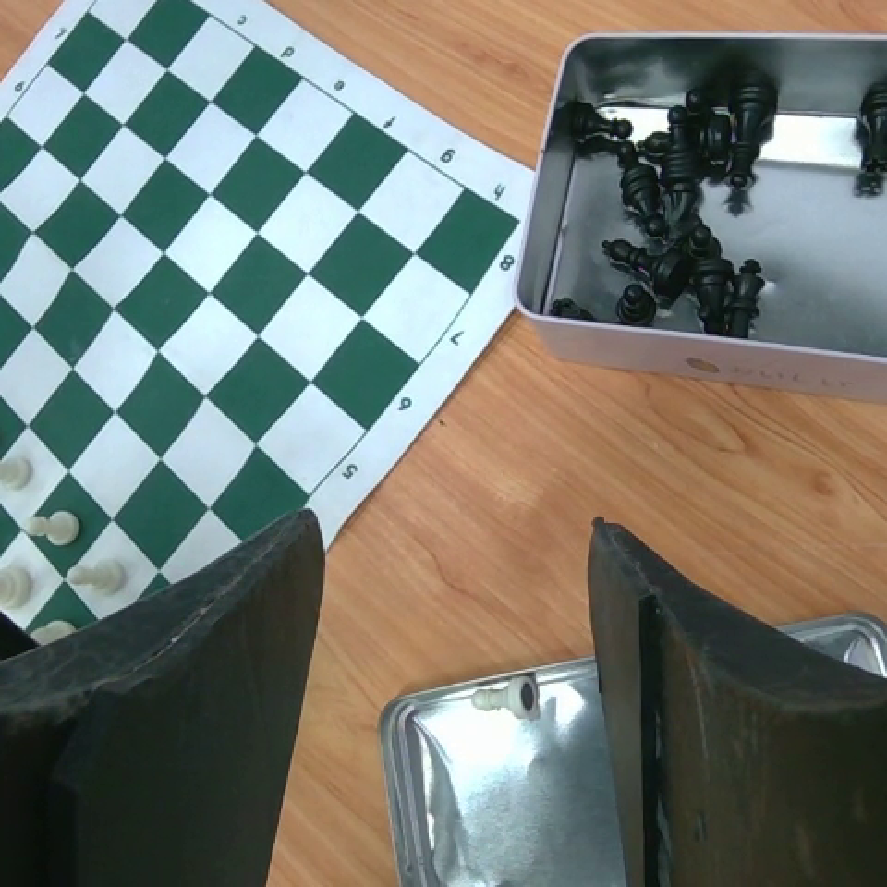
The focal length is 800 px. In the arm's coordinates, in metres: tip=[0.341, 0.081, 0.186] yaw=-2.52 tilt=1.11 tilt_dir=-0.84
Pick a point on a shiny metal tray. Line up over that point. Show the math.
Shiny metal tray: at (499, 780)
Spot straight below the gripper: (570, 578)
Gap right in the image ≈ -0.028 m
Gap up in the image ≈ -0.076 m
Image right, in the arm's axes = (cos(yaw), sin(yaw)) = (cos(-2.52), sin(-2.52)) = (-0.813, -0.582)
Image up, in the arm's axes = (-sin(yaw), cos(yaw)) = (0.582, -0.813)
Move = gap right × image right + gap up × image up = -0.028 × (-0.813, -0.582) + (-0.076) × (0.582, -0.813) = (-0.021, 0.078) m
New position = tip + move = (0.341, 0.081) + (-0.021, 0.078) = (0.320, 0.159) m
Length of the move = √((-0.021)² + 0.078²) = 0.081 m
Lined up before moving (within 0.02 m)? 0.081 ≥ 0.02, so no
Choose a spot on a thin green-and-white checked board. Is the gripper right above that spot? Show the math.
Thin green-and-white checked board: at (189, 263)
Spot straight below the gripper: (570, 578)
Gap right in the image ≈ -0.183 m
Gap up in the image ≈ 0.155 m
Image right, in the arm's axes = (cos(yaw), sin(yaw)) = (cos(-2.52), sin(-2.52)) = (-0.813, -0.582)
Image up, in the arm's axes = (-sin(yaw), cos(yaw)) = (0.582, -0.813)
Move = gap right × image right + gap up × image up = -0.183 × (-0.813, -0.582) + 0.155 × (0.582, -0.813) = (0.239, -0.020) m
New position = tip + move = (0.341, 0.081) + (0.239, -0.020) = (0.580, 0.061) m
Length of the move = √(0.239² + (-0.020)²) = 0.240 m
Lined up (within 0.02 m)? 0.240 ≥ 0.02, so no
